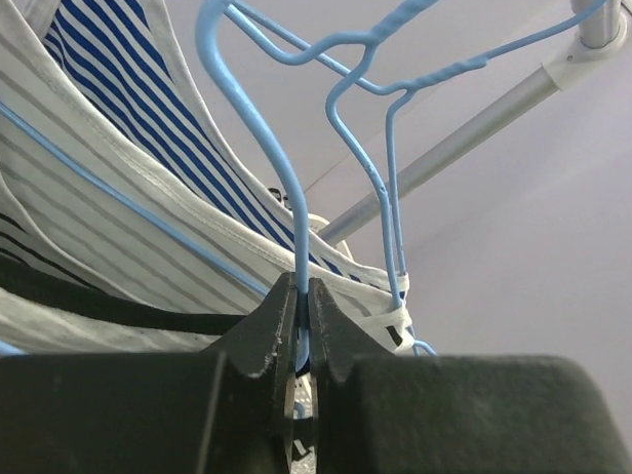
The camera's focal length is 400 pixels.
(1) I want to know how far pixel (370, 310) is from the camera. [mm] Answer in a sentence.
Solution: The depth of pixel (370, 310) is 224 mm.
(2) What's the depth to pixel (598, 265)? [mm] Answer in a sentence.
Solution: From where the picture was taken, pixel (598, 265) is about 584 mm away.
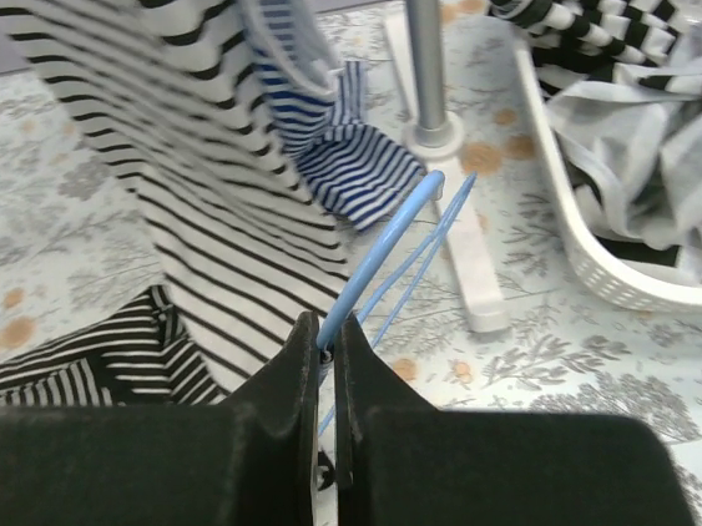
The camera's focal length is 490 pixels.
(3) I want to know how far pixel (418, 67) is from the camera. [mm] Answer in a sentence.
Solution: The depth of pixel (418, 67) is 368 mm.
(4) What's the depth to pixel (46, 266)? [mm] Answer in a sentence.
Solution: From where the picture was taken, pixel (46, 266) is about 466 mm away.
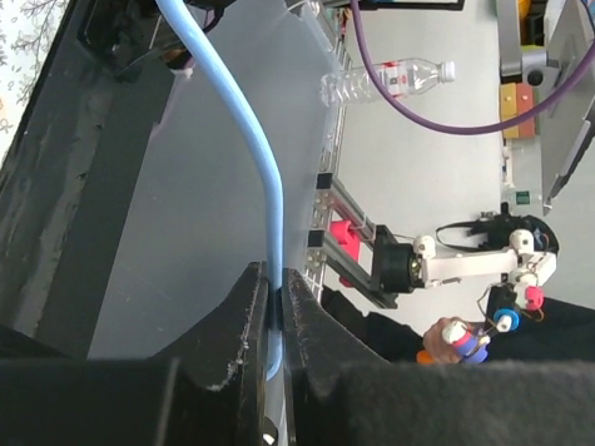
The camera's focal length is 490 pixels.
(5) I want to know how far pixel (289, 99) is from the camera. [mm] Answer in a sentence.
Solution: The depth of pixel (289, 99) is 770 mm.
(6) What's the depth to pixel (67, 104)? [mm] Answer in a sentence.
Solution: From where the picture was taken, pixel (67, 104) is about 399 mm away.
